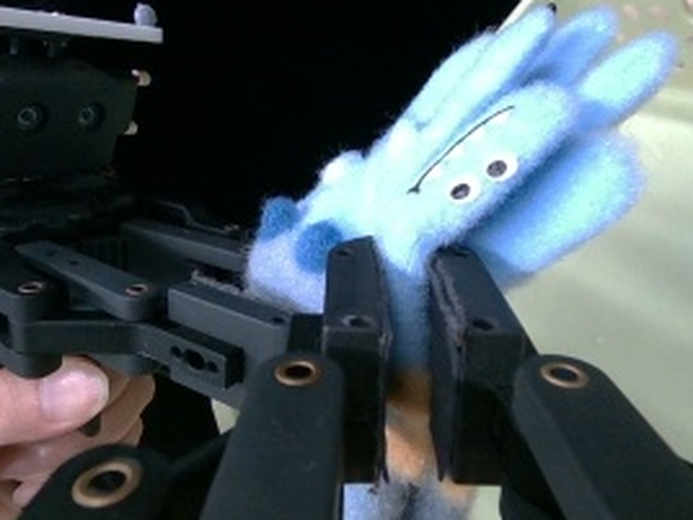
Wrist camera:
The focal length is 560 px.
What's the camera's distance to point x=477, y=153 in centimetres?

approximately 8.7 cm

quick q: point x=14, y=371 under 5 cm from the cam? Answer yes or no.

no

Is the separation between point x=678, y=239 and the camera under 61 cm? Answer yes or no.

yes

